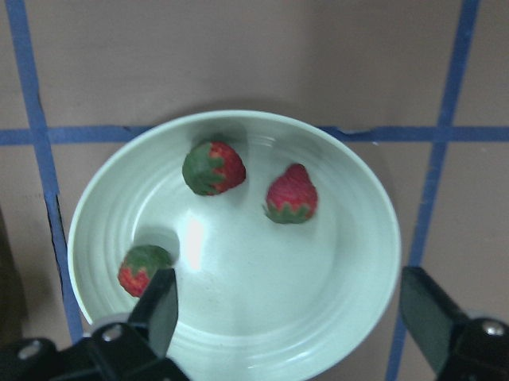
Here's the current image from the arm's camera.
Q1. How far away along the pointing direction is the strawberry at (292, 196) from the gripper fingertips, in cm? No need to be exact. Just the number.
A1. 5

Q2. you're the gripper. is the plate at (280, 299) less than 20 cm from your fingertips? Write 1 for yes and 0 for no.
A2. 1

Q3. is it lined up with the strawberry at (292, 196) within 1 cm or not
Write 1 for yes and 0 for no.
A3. 0

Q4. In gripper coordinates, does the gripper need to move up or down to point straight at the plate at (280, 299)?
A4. down

